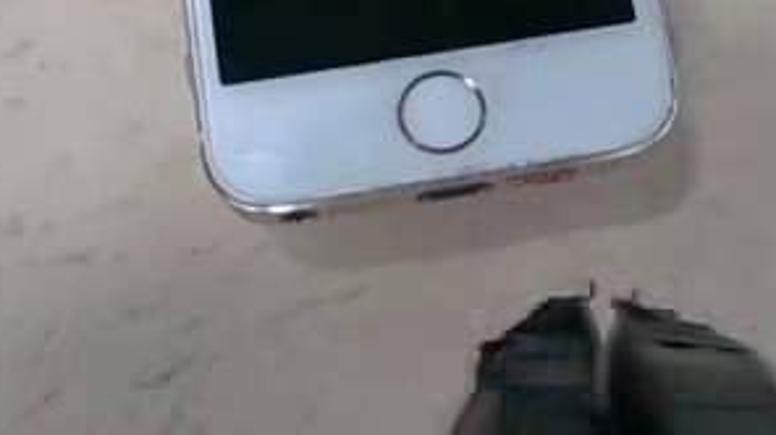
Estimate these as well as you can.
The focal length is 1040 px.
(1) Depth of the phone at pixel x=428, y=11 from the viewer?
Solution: The phone at pixel x=428, y=11 sits about 12.2 centimetres away.
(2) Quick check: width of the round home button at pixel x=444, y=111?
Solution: About 1.0 centimetres, judging by the image.
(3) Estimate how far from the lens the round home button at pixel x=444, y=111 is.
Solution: The round home button at pixel x=444, y=111 sits about 12.1 centimetres away.
